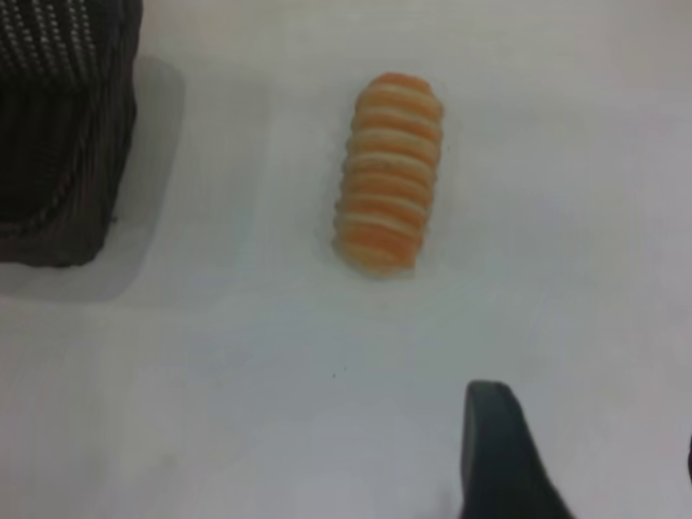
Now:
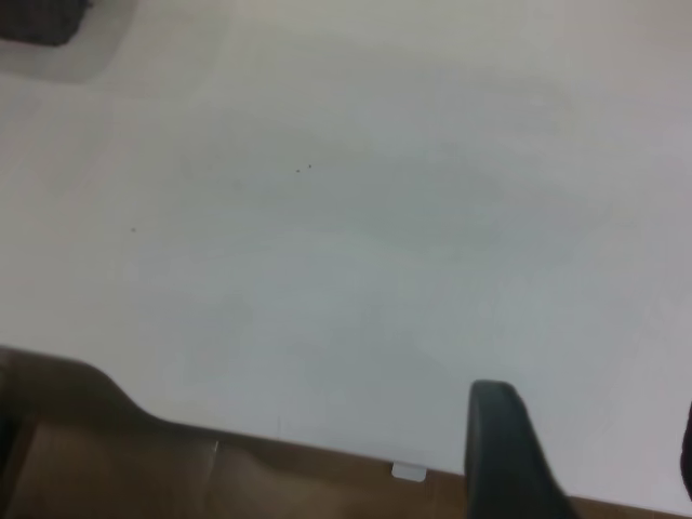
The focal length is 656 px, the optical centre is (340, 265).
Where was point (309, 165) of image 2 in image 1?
[345, 367]
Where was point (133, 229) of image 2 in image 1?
[169, 458]
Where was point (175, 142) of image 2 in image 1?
[207, 355]
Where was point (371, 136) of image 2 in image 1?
[407, 327]
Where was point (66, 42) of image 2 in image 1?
[92, 259]
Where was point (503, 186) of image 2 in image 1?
[555, 370]
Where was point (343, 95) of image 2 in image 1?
[373, 285]
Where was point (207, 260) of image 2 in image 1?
[247, 486]
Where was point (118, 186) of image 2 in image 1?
[151, 411]
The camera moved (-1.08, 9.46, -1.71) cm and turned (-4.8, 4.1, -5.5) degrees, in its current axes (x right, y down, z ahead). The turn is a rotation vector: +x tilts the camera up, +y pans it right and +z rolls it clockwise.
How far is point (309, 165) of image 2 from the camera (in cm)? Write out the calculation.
In image 1: (345, 367)
Lens distortion: small
Corrected for the turn = (345, 367) rotated by (4.8, -4.1, 5.5) degrees = (291, 309)
Parallax in y = 309 - 165 = 144 px
Pixels from centre = 309 - 265 = 44 px
Depth = (focal length · move down - pixels from centre · move ahead) / parallax = (656 · 9.46 - 44 · (-1.71)) / 144 = (6205.76 - (-75.24)) / 144 = 6281 / 144 = 43.6 cm
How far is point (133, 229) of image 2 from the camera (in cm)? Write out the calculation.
In image 1: (169, 458)
Lens distortion: small
Corrected for the turn = (169, 458) rotated by (4.8, -4.1, 5.5) degrees = (107, 384)
Parallax in y = 384 - 229 = 155 px
Pixels from centre = 384 - 265 = 119 px
Depth = (focal length · move down - pixels from centre · move ahead) / parallax = (656 · 9.46 - 119 · (-1.71)) / 155 = (6205.76 - (-203.49)) / 155 = 6409.25 / 155 = 41.4 cm
